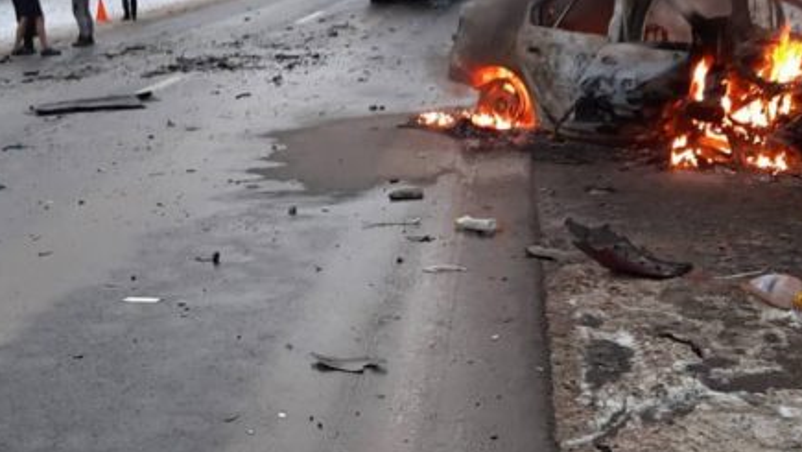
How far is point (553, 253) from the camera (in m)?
6.857
